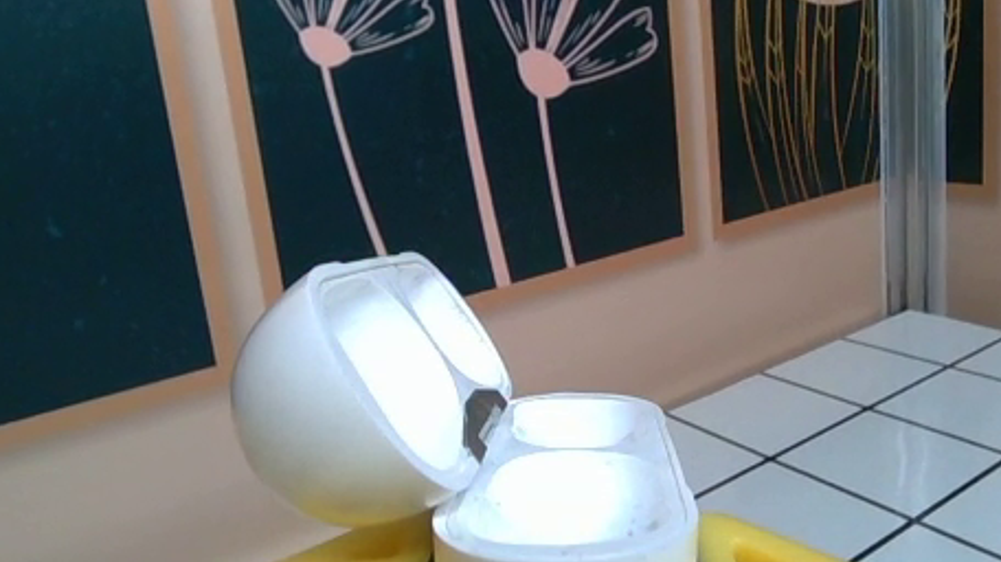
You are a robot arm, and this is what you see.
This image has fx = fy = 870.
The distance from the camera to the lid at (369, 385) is 0.085 m.
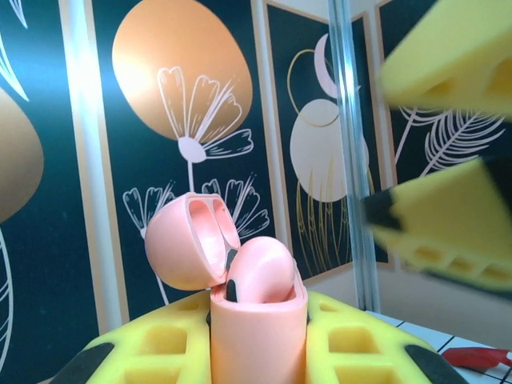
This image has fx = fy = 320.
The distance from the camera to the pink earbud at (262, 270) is 0.069 m.
